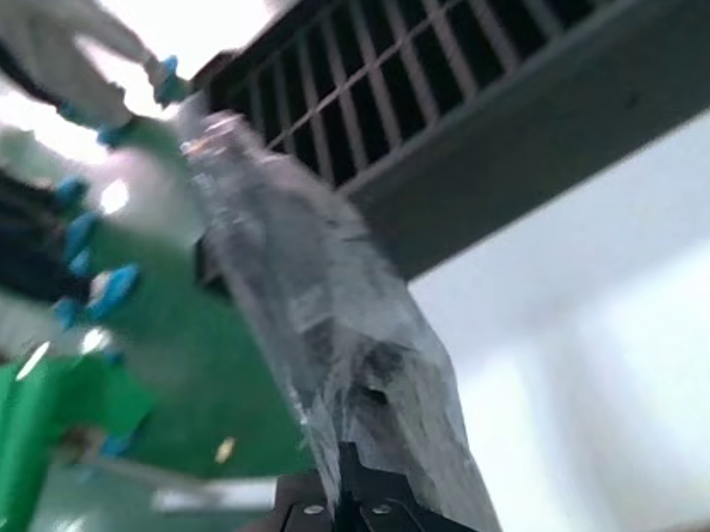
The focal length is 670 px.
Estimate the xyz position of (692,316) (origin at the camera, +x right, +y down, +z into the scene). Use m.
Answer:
(0.244, 0.036, 0.513)

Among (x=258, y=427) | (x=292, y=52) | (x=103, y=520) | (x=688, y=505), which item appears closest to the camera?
(x=688, y=505)

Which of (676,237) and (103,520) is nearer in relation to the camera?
(676,237)

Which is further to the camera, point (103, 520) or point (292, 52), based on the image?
point (103, 520)

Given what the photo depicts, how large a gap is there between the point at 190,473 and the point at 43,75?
1.891 m

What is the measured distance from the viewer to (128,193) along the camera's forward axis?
277.2 cm

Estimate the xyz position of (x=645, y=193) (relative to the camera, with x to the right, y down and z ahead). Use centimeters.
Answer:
(23.7, -6.0, 56.8)

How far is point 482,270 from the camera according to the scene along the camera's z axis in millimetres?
646

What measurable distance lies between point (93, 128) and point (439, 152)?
309.7 centimetres

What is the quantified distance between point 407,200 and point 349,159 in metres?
0.097

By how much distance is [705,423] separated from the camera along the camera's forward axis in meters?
0.484

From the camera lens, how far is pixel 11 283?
2437 mm

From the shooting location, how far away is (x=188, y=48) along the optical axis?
2.968 m

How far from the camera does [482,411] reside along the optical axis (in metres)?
0.591

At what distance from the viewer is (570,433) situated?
1.767ft

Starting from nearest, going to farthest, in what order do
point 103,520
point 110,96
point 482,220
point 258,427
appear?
point 482,220
point 258,427
point 103,520
point 110,96

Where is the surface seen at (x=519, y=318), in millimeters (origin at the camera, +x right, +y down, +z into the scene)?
(142, 44, 605)

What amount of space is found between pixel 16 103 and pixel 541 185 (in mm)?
4612

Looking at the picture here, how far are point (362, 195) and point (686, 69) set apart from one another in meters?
0.263

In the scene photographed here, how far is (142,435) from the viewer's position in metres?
2.080

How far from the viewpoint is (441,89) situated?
605 millimetres

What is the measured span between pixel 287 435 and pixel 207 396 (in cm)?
36.6

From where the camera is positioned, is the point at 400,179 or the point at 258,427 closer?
the point at 400,179
